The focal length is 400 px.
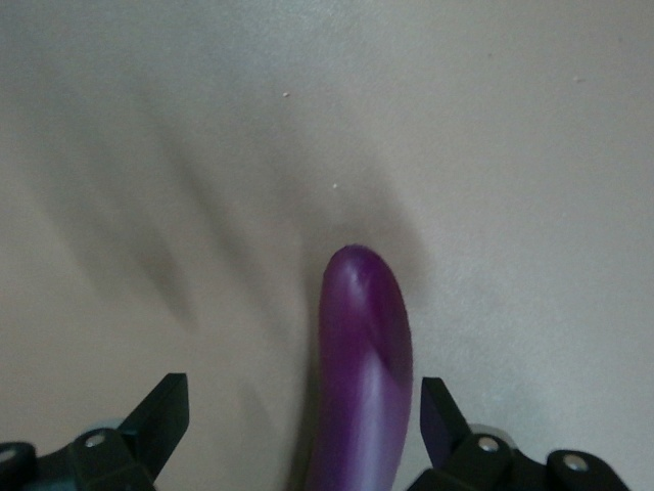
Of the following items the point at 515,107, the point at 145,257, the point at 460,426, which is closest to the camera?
the point at 460,426

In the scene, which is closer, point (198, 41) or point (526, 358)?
point (198, 41)

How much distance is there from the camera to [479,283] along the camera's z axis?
0.179 meters

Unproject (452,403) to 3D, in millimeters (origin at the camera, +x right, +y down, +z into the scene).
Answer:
(40, 50, 129)

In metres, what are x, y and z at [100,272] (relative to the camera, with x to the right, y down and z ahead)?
(-0.108, 0.011, 0.185)

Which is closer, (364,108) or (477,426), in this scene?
(364,108)

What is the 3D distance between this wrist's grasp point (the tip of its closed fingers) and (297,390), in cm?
3.0

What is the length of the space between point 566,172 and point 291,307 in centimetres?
13.4

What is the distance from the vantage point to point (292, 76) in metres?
0.164

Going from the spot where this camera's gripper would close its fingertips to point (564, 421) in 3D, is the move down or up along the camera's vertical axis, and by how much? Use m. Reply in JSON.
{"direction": "down", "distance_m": 0.021}

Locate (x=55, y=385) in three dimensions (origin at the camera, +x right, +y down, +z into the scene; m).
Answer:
(-0.139, 0.068, 0.199)

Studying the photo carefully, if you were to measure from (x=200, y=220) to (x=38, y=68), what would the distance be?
0.305 ft

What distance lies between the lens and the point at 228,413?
0.649 ft

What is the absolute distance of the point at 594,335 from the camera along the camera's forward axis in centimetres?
18.1

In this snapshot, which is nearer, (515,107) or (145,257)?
(515,107)

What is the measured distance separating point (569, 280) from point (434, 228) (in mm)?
66

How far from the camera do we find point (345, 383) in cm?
15.2

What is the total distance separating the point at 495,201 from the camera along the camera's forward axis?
0.561 feet

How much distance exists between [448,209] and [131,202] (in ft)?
0.464

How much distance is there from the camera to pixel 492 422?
0.632 ft

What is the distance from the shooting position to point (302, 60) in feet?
0.534

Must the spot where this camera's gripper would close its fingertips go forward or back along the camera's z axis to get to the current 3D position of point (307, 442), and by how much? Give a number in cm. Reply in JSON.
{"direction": "forward", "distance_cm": 3.5}

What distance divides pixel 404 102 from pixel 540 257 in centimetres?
9.0

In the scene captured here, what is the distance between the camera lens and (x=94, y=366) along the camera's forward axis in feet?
0.642

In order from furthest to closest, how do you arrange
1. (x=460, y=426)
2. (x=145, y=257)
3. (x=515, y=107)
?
(x=145, y=257) → (x=515, y=107) → (x=460, y=426)

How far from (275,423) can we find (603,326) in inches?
6.40

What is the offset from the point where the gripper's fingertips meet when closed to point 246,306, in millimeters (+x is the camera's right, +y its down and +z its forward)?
(-29, -36, 21)
